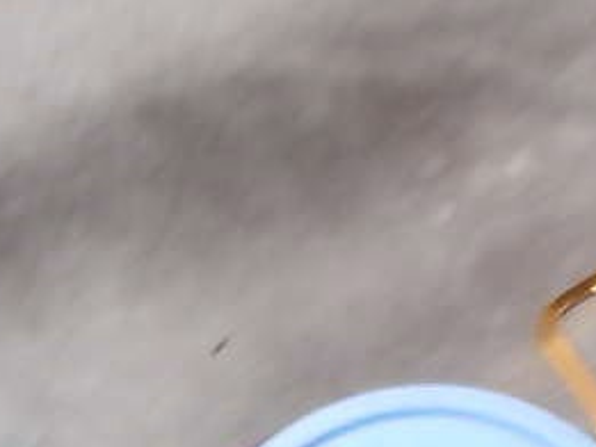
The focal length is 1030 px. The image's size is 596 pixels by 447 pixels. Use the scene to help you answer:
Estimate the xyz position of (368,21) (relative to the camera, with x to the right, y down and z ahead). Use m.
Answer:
(0.032, -0.088, 0.462)

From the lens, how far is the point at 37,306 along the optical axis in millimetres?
413

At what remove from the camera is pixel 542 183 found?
40.1cm

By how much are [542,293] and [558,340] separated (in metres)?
0.02

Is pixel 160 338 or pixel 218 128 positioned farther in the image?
pixel 218 128

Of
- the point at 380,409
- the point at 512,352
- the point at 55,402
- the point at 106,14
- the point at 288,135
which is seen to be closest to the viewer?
the point at 380,409

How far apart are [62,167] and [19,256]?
1.74 inches

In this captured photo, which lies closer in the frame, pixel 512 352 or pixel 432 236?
pixel 512 352

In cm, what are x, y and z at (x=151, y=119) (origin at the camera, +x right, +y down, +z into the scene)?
(-6.1, -4.3, 45.4)

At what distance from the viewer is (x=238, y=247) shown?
41.1cm

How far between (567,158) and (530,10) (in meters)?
0.08

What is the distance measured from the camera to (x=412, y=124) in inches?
16.84

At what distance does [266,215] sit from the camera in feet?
1.37

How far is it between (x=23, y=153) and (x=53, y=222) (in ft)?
0.13

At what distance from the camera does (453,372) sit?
0.36m

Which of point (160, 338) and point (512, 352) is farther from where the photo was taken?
point (160, 338)

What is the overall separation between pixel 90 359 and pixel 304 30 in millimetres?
173

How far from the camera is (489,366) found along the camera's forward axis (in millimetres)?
364

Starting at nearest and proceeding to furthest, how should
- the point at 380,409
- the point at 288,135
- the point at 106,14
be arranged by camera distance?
the point at 380,409
the point at 288,135
the point at 106,14

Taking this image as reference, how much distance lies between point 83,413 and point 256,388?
64 mm

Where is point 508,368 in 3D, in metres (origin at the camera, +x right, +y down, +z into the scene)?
(0.075, 0.052, 0.362)

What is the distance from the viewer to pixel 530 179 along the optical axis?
0.40m

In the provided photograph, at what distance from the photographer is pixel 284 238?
410 millimetres
